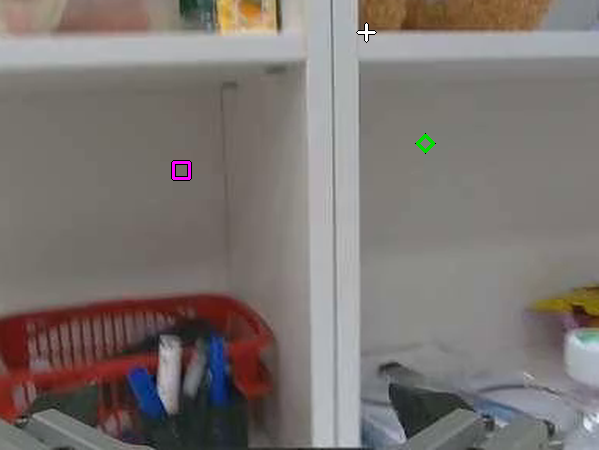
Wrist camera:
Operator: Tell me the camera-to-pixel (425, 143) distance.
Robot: Its depth is about 0.730 m.
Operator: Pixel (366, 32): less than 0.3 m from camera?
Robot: No.
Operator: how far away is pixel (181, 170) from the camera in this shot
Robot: That's 0.630 m.
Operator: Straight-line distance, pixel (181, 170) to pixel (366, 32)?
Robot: About 0.252 m apart.
